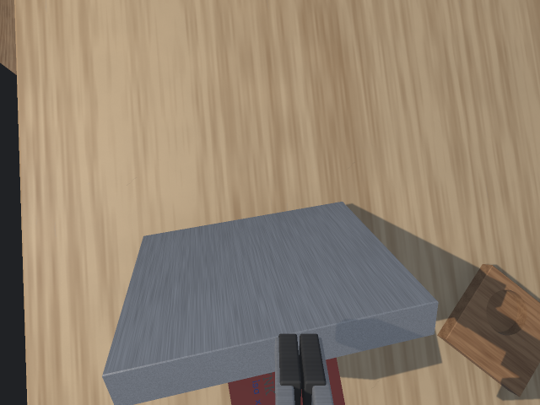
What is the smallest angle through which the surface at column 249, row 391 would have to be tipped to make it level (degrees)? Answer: 0
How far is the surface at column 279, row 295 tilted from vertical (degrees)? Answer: 29
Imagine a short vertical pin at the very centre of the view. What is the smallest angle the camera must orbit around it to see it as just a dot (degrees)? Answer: 9
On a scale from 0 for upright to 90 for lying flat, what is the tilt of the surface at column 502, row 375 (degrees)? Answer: 89
